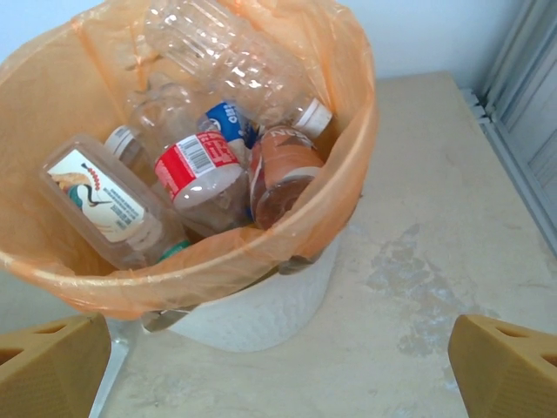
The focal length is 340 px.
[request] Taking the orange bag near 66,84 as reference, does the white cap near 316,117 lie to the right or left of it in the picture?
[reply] right
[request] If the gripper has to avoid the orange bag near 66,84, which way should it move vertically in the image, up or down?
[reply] down
